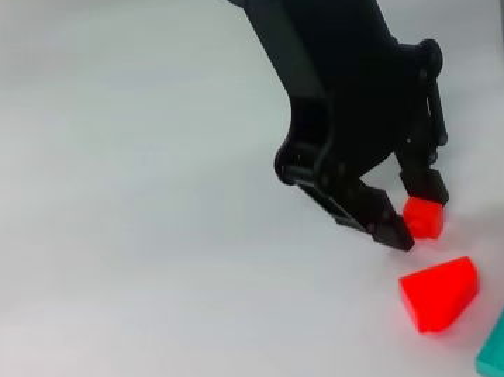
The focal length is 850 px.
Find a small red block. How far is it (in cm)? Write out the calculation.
Pixel: (421, 217)
Edges: (404, 218), (444, 218)
Apparent size = 444 - 404 = 40 px
Actual size ≈ 1.7 cm
Distance = focal length × actual size / apparent size = 850 × 1.7 / 40 = 36.1 cm
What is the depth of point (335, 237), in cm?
40.4
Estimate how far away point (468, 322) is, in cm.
35.5
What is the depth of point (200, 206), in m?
0.439
